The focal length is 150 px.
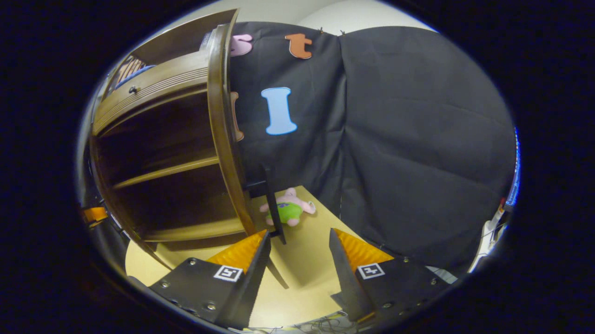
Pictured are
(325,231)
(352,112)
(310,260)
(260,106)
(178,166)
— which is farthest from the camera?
(352,112)

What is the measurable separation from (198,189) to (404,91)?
1108 mm

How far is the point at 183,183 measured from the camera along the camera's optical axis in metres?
0.55

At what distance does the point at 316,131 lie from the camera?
0.80m

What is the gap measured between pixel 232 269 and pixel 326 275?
1.304 ft

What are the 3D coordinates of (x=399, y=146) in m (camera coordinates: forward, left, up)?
(0.564, -0.466, 0.127)

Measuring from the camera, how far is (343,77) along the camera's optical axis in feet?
2.55

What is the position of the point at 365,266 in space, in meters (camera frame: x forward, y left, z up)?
(0.065, -0.040, -0.065)

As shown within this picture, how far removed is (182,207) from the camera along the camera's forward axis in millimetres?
515

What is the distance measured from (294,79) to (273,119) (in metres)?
0.31

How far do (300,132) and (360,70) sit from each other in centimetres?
60.3

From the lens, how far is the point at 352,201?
94.2cm

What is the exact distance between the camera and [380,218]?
2.428ft

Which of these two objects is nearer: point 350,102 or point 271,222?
point 271,222

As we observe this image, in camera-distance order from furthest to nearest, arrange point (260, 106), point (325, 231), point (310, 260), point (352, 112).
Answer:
point (352, 112) > point (260, 106) > point (325, 231) > point (310, 260)

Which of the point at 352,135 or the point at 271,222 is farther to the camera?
the point at 352,135

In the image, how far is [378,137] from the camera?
0.67 m

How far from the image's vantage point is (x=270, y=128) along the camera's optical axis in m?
0.67

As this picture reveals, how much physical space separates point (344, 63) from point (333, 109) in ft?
1.43

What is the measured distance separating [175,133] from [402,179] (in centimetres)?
103.1

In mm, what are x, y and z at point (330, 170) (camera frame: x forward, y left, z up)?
(914, -196, 1)

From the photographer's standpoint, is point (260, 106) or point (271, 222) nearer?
point (271, 222)

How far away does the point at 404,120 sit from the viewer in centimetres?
51.6
